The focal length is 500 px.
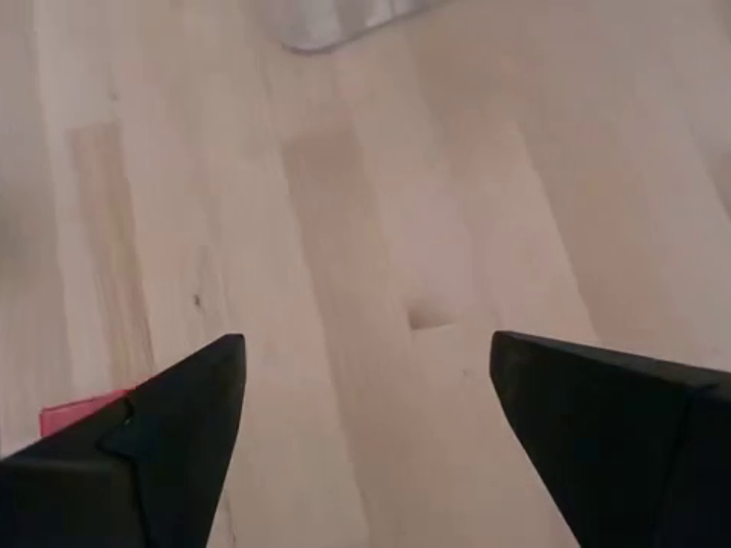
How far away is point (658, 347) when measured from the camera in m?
0.271

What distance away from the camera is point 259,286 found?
27.5 cm

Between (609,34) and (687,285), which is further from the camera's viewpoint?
(609,34)

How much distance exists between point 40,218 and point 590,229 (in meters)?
0.321

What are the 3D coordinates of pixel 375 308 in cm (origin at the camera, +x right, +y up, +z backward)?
(0.5, -1.9, -27.3)

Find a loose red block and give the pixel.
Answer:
[73, 414]

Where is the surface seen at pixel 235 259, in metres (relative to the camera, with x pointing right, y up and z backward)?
(-0.075, 0.008, -0.278)

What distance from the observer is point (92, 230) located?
0.922 ft

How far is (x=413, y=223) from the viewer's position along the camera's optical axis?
28.5 centimetres

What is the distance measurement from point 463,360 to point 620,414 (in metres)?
0.199

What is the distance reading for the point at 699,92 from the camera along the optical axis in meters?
0.307

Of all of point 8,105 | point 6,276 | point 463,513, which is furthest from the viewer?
point 8,105

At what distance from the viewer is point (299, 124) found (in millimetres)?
298

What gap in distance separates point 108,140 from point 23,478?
0.996 ft

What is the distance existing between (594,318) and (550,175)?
0.084 m

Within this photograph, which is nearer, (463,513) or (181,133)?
(463,513)

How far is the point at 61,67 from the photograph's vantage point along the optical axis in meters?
0.306

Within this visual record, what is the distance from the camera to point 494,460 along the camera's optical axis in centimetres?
25.6
